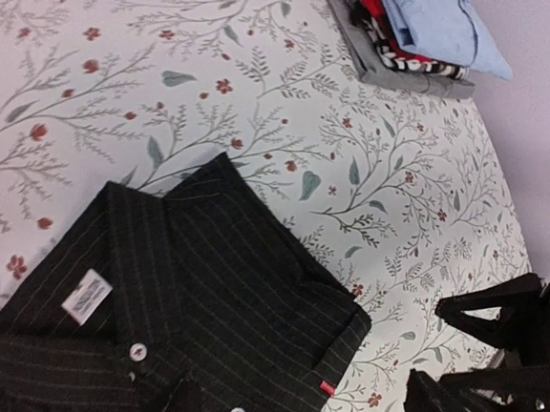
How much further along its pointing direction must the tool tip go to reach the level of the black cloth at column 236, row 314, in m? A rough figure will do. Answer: approximately 0.11 m
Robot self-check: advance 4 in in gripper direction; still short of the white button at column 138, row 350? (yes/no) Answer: no
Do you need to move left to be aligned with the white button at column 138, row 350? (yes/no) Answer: yes
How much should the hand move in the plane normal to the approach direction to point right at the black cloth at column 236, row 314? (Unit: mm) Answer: left by 48 mm, then down by 68 mm
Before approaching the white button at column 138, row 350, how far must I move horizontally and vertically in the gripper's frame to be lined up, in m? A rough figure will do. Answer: left by 0.10 m, then down by 0.06 m
